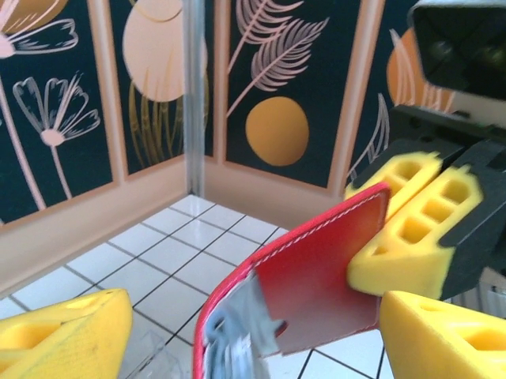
Tell me if the red card holder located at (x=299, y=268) is further right than the fingers. True or false?
True
How far in the gripper's pointing direction does the red card holder lie beyond the fingertips? Answer in metres. No need to be exact.
Approximately 0.02 m
